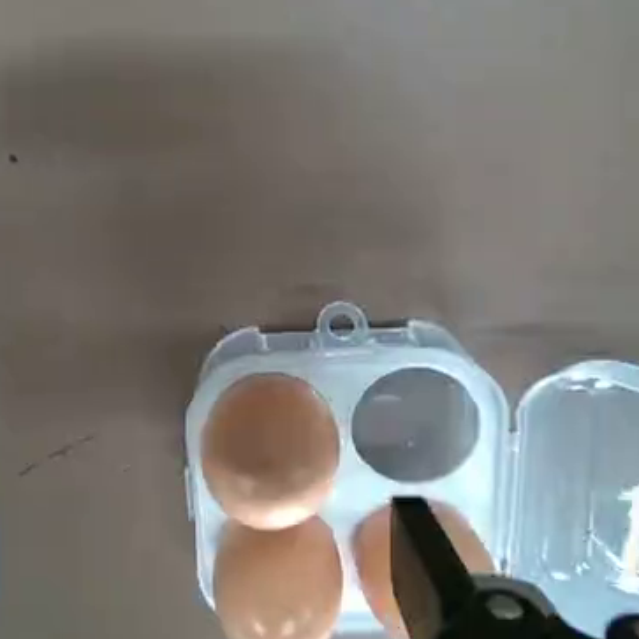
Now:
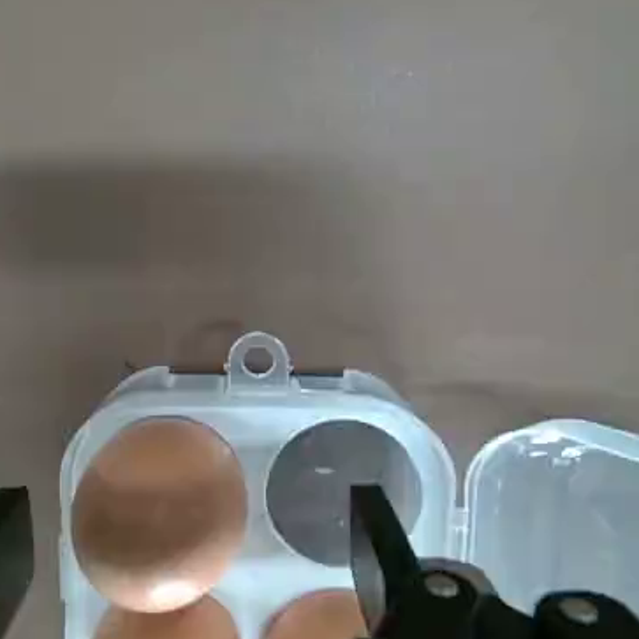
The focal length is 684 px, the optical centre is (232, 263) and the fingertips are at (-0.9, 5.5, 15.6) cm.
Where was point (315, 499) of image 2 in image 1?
[390, 426]
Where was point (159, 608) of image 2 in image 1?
[275, 527]
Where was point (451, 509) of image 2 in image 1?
[505, 434]
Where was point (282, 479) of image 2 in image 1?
[363, 416]
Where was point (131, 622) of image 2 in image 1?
[253, 537]
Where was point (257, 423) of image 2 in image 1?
[342, 375]
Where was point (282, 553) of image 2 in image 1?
[365, 472]
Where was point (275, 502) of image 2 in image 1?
[358, 433]
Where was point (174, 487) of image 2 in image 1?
[278, 431]
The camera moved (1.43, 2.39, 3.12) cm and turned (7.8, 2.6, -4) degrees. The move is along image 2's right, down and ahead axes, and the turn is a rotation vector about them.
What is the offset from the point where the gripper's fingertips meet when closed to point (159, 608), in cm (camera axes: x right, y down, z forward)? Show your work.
In image 1: (275, 527)
Lens distortion: small
Without the rotation = (275, 527) rotated by (-7.8, -2.6, 4) degrees = (223, 642)
Disparity in x = 223 - 159 = 64 px
Pixels from centre = 223 - 232 = -9 px
Depth = (focal length * move right - pixels from centre * move ahead) / disparity = (684 * 1.43 - (-9) * 3.12) / 64 = (978.12 - (-28.08)) / 64 = 1006.2 / 64 = 15.7 cm
Right of the camera = (x - centre x) * depth / focal length = (159 - 232) * 15.7 / 684 = -1.7 cm
Down from the camera = (y - centre y) * depth / focal length = (608 - 263) * 15.7 / 684 = 7.9 cm
From the fingertips = (right, down, depth) - fingertips = (-1.7, 7.9, 15.7) - (-0.9, 5.5, 15.6) = (-0.8, 2.4, 0.1) cm
Would closing now pinch that exact spot? no
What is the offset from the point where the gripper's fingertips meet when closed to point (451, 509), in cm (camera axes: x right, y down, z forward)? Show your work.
In image 1: (505, 434)
Lens distortion: small
Without the rotation = (505, 434) rotated by (-7.8, -2.6, 4) degrees = (465, 552)
Disparity in y = 552 - 509 = 43 px
Pixels from centre = 552 - 263 = 289 px
Depth = (focal length * move down - pixels from centre * move ahead) / disparity = (684 * 2.39 - 289 * 3.12) / 43 = (1634.76 - 901.68) / 43 = 733.08 / 43 = 17.0 cm
Right of the camera = (x - centre x) * depth / focal length = (451 - 232) * 17.0 / 684 = 5.4 cm
Down from the camera = (y - centre y) * depth / focal length = (509 - 263) * 17.0 / 684 = 6.1 cm
From the fingertips = (right, down, depth) - fingertips = (5.4, 6.1, 17.0) - (-0.9, 5.5, 15.6) = (6.3, 0.6, 1.4) cm
Would closing now pinch that exact spot? no
